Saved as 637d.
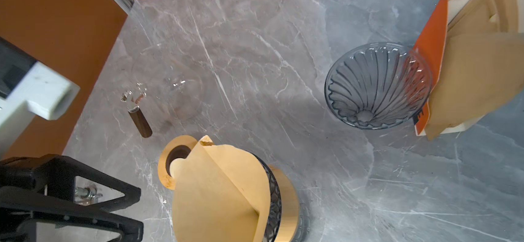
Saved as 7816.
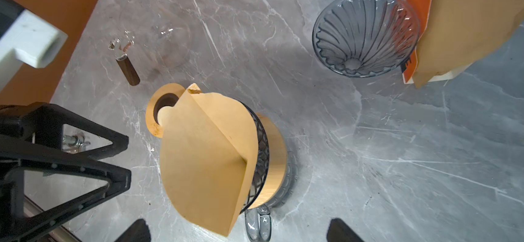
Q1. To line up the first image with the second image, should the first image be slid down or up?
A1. up

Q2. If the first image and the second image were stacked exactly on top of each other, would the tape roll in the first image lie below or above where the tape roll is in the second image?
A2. below

